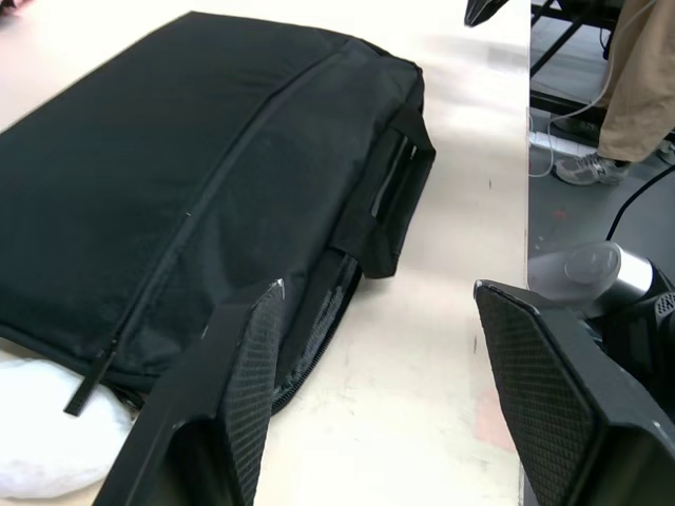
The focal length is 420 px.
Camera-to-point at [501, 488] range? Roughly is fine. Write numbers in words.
Nineteen centimetres.
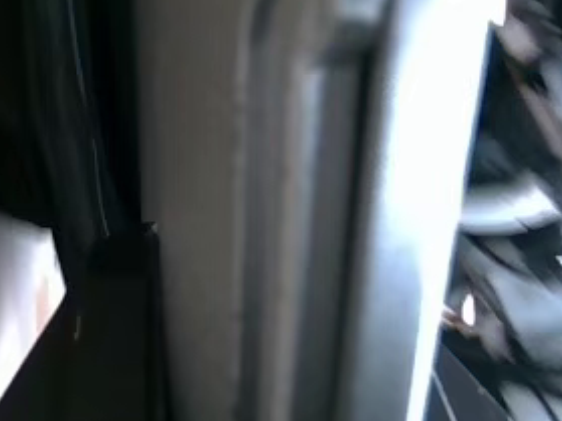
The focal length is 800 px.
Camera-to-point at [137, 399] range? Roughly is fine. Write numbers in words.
Six centimetres.
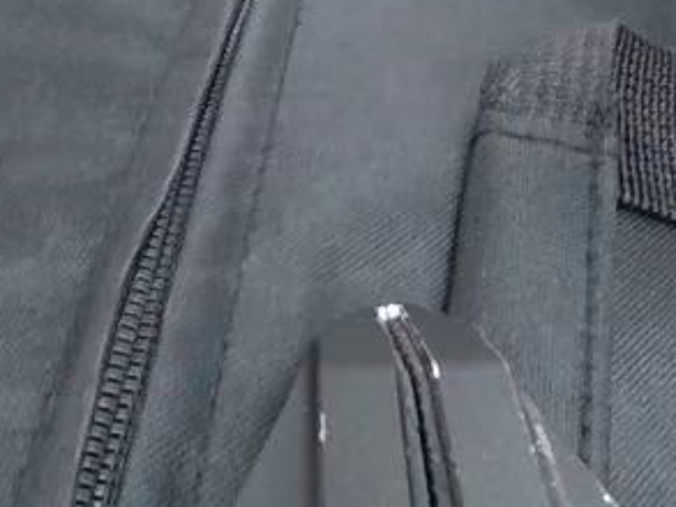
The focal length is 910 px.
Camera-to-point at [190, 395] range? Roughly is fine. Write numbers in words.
Ten centimetres.
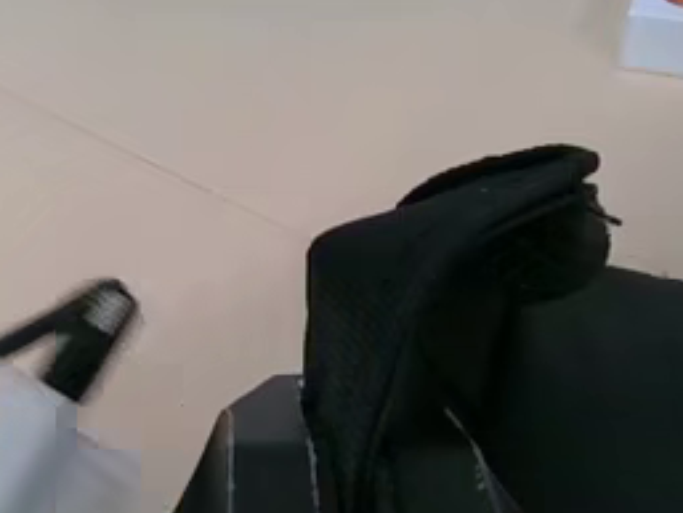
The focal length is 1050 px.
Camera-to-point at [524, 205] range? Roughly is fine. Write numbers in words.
Nine centimetres.
